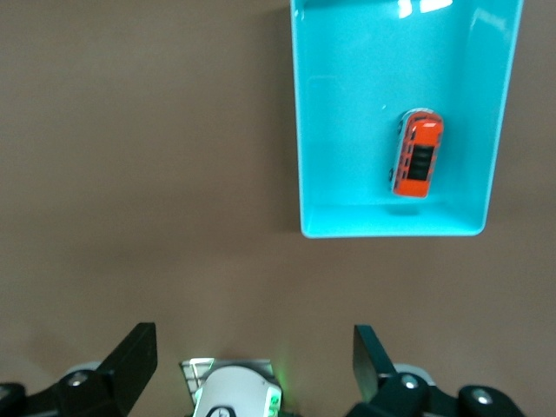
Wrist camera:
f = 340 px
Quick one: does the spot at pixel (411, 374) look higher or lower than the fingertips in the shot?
In the shot, the spot at pixel (411, 374) appears lower than the fingertips.

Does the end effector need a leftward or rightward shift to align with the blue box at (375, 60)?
Hmm, right.

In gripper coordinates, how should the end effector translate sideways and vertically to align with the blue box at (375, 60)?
The gripper should go 14.7 cm to the right and 23.2 cm up.

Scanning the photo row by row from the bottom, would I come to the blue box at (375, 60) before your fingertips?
No.

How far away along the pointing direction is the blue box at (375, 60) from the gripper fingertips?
Looks like 33.1 cm.

